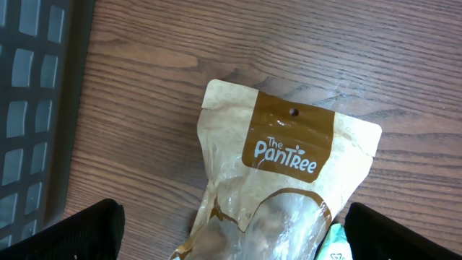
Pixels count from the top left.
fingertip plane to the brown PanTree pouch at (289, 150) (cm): 8.6
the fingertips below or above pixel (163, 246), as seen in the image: above
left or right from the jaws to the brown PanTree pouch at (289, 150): right
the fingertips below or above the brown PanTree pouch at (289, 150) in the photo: below
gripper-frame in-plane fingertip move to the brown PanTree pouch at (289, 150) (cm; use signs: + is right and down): (4.5, 2.2)
